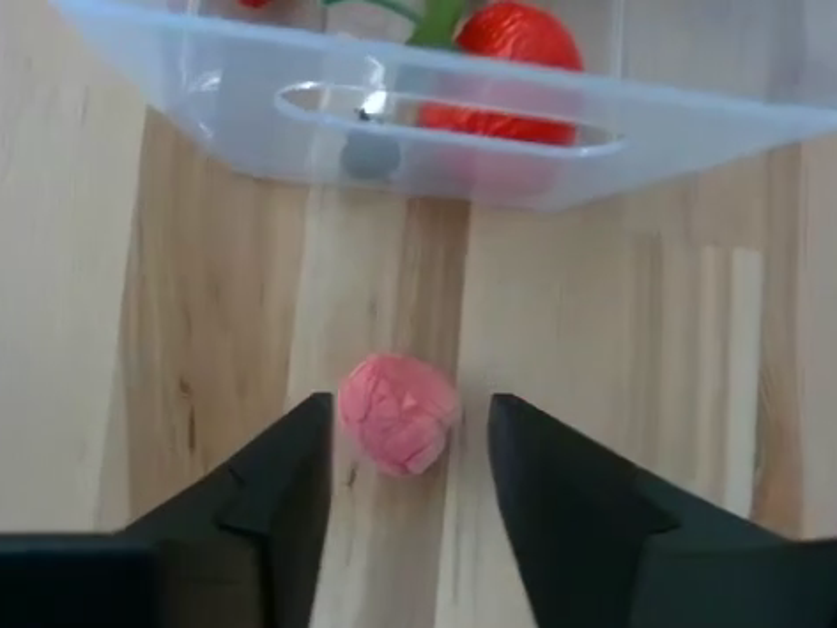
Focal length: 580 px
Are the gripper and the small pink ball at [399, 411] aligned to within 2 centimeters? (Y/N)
Y.

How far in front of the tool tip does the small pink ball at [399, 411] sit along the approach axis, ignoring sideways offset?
19 millimeters.

